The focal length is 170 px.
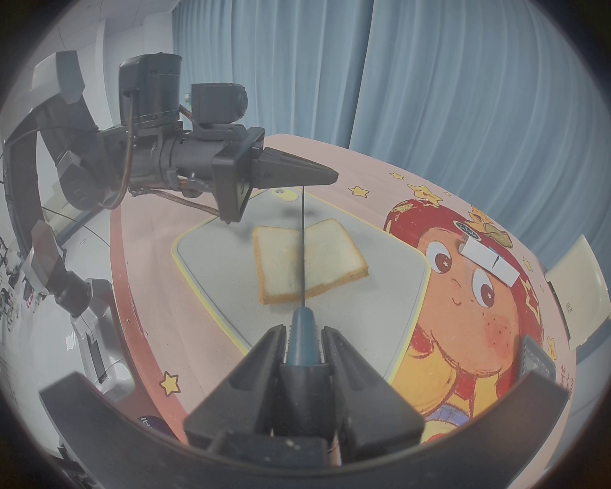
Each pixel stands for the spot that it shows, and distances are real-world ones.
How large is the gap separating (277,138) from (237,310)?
0.55 m

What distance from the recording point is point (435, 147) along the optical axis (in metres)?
0.58

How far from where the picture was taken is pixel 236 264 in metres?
0.16

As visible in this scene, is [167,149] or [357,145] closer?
[167,149]

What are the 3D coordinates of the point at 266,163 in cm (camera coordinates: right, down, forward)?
(-3.2, -6.6, 12.3)

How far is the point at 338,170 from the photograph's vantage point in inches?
12.86

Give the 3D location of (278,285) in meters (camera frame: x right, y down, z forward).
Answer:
(-0.022, 0.033, 0.132)

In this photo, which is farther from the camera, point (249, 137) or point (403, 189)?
point (403, 189)

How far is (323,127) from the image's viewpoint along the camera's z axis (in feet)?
2.87

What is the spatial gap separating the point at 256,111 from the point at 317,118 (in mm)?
624

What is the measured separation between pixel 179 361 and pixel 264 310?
0.08 meters

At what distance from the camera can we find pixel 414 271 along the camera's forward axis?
0.528 ft

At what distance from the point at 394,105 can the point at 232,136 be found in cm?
88.8

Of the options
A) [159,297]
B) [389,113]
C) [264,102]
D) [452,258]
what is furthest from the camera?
[264,102]

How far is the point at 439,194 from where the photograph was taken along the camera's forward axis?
0.31 meters

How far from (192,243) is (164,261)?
4.0 centimetres

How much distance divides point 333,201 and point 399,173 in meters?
0.25

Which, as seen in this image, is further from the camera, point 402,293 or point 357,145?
point 357,145

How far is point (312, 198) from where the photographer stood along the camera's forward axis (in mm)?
239

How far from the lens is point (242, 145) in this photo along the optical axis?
10.3cm

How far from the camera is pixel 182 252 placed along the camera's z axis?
16.1cm

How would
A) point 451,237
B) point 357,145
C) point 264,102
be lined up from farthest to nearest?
1. point 264,102
2. point 357,145
3. point 451,237

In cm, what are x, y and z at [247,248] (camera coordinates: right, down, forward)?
(-6.3, 0.4, 17.0)
